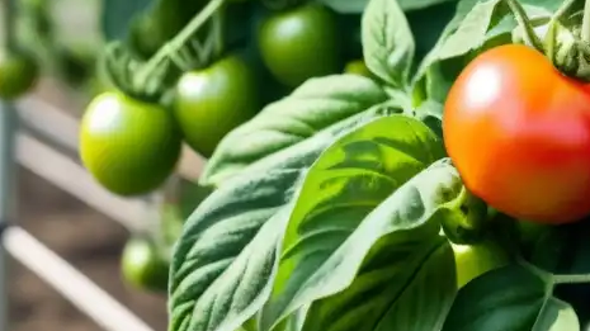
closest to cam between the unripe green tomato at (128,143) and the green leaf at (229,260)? The green leaf.
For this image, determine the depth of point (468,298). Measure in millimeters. About 518 millimeters.
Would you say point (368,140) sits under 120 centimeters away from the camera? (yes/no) Yes.
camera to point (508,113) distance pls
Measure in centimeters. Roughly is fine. About 48 centimeters.
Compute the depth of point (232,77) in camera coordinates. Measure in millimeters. About 667 millimeters.
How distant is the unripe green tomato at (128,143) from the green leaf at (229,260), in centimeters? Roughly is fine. About 16 centimeters.
